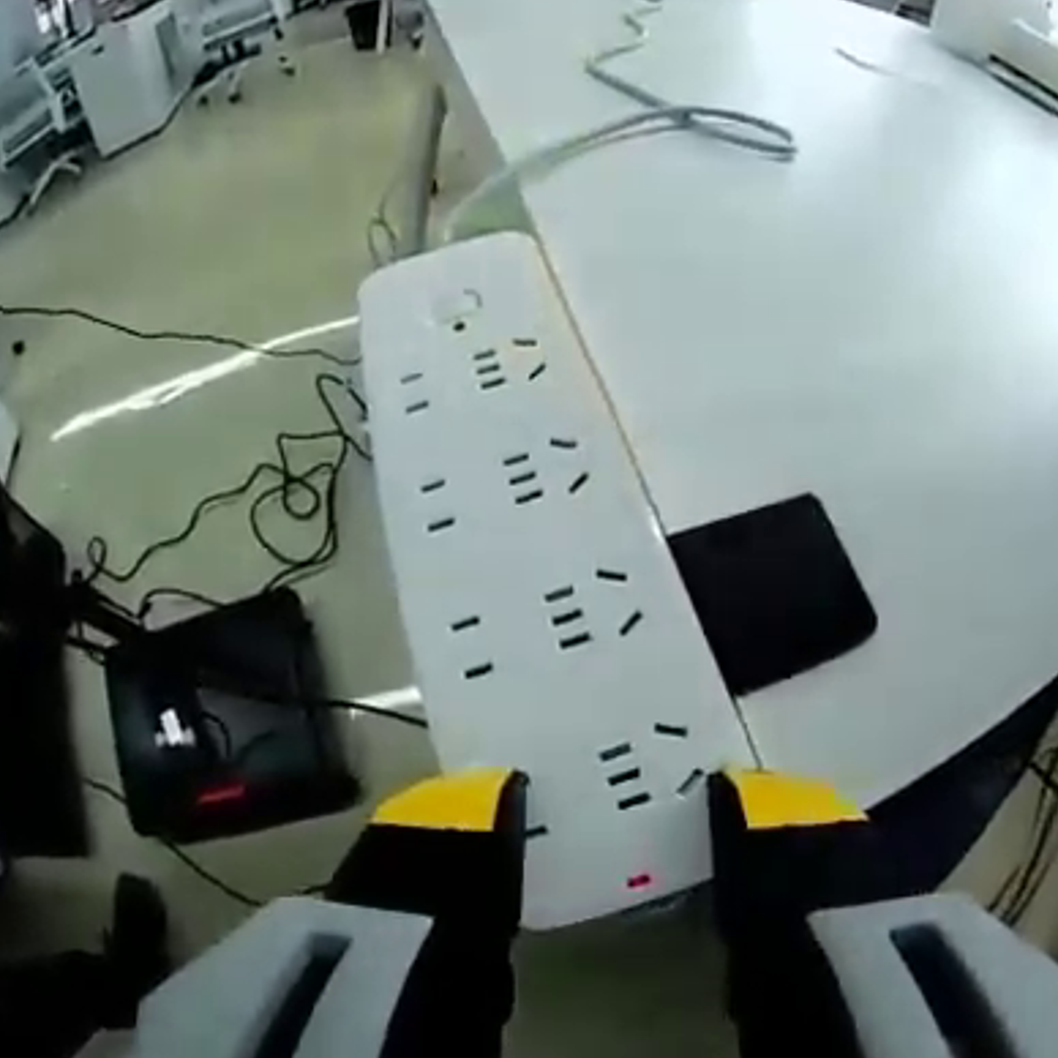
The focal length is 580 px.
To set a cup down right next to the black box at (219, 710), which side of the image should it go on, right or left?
Left.
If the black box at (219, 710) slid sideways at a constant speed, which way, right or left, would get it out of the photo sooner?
Left.
